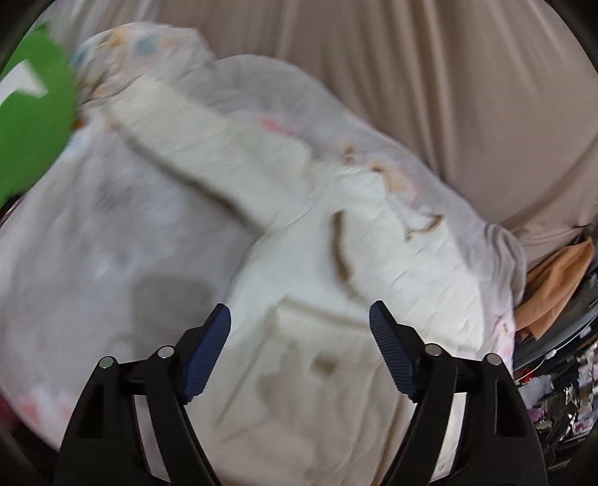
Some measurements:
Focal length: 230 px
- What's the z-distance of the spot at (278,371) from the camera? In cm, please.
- roughly 23.4 cm
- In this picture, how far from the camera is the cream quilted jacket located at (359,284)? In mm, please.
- roughly 311 mm
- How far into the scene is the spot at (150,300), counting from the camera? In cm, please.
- roughly 21.0 cm
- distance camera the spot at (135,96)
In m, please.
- roughly 0.298 m
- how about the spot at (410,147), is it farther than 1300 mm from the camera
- no
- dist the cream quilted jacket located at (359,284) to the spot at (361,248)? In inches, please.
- roughly 2.4 in
